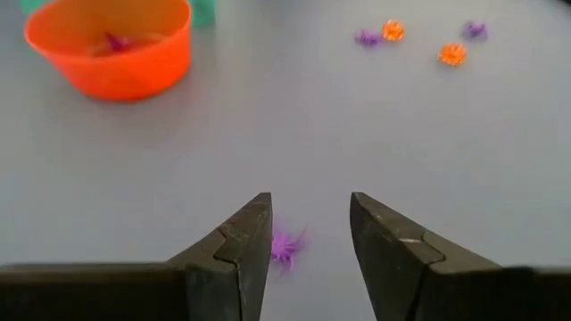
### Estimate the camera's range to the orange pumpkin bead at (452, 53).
about 28.7 cm

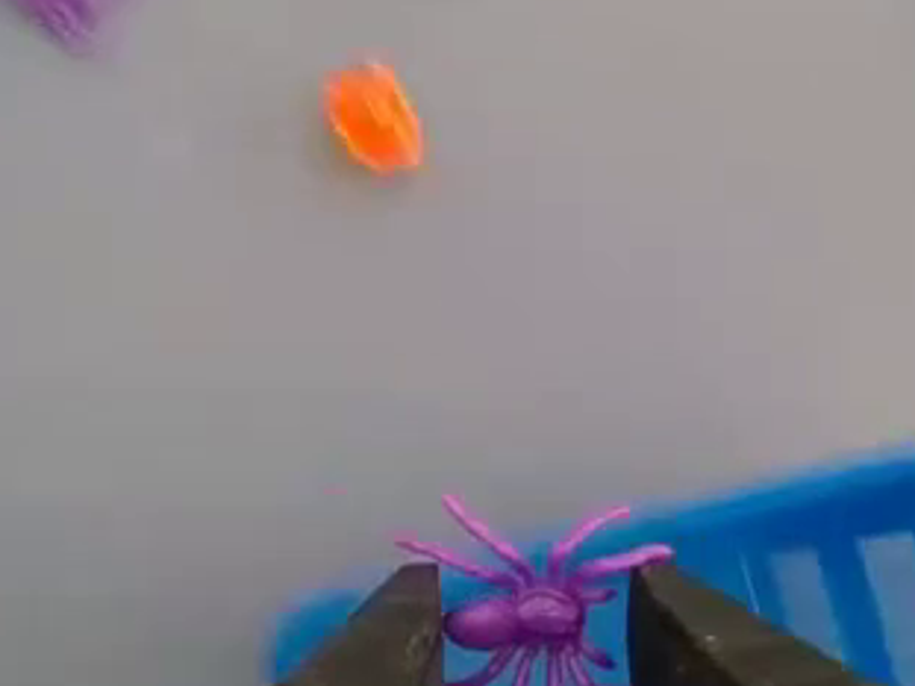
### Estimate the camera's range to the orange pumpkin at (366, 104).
about 21.5 cm

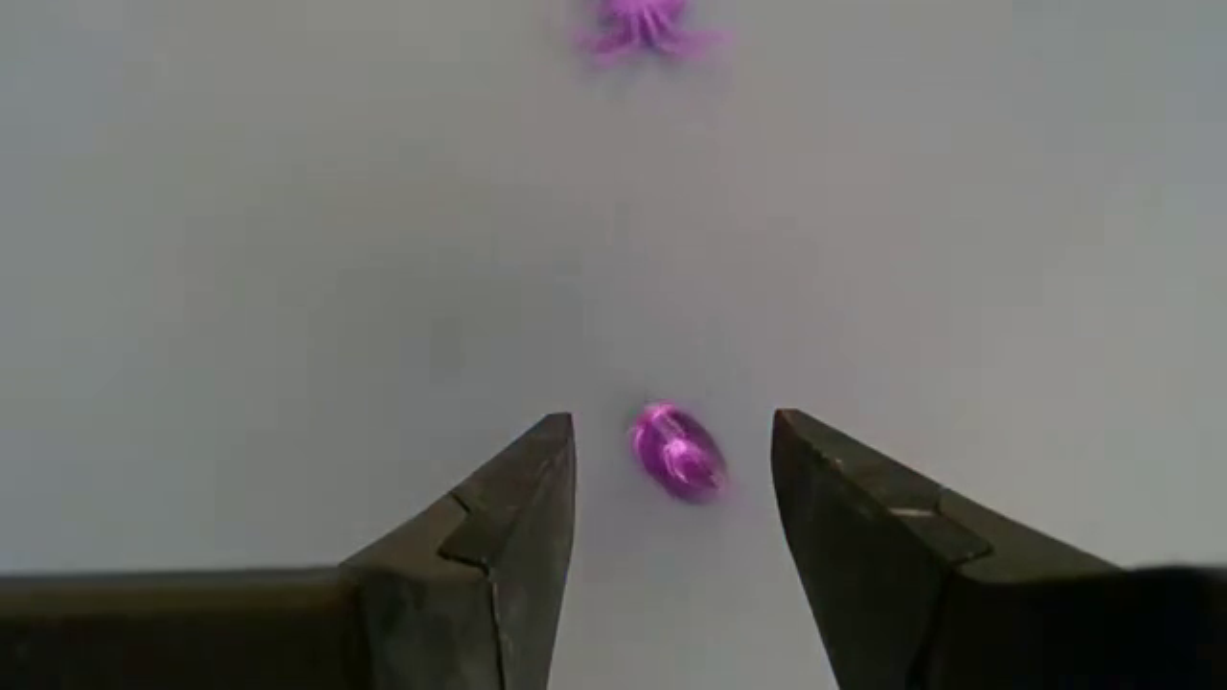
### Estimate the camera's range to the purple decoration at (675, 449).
about 12.7 cm

